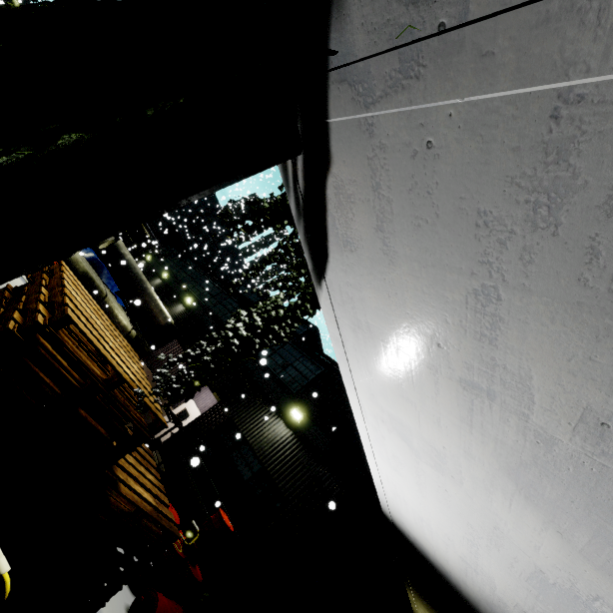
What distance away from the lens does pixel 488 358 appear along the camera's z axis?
2.22 m

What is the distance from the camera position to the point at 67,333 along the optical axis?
11.4 feet

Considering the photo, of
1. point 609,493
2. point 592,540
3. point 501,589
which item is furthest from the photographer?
point 501,589

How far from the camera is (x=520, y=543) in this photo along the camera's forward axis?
322cm

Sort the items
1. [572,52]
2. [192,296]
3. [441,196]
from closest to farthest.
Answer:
1. [572,52]
2. [441,196]
3. [192,296]

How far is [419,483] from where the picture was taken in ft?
14.9

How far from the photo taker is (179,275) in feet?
79.9

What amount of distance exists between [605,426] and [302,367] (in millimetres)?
11507

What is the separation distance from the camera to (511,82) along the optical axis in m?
1.29

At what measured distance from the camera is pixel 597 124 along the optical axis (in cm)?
116

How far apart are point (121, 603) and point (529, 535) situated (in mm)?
7550

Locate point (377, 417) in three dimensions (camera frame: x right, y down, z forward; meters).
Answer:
(1.00, 1.55, 4.48)

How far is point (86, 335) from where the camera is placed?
3195 millimetres

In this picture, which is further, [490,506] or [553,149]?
[490,506]

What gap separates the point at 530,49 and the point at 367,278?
184 centimetres

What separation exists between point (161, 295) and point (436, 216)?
895 inches

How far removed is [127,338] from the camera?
17.6m

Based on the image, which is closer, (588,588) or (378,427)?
(588,588)

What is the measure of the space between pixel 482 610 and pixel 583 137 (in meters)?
7.26

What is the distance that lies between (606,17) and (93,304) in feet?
18.4

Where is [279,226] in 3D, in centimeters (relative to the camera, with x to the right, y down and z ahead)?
(-29, -85, 335)

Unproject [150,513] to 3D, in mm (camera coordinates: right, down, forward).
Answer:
(-2185, 2894, 4530)

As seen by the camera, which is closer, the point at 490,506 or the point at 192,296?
the point at 490,506
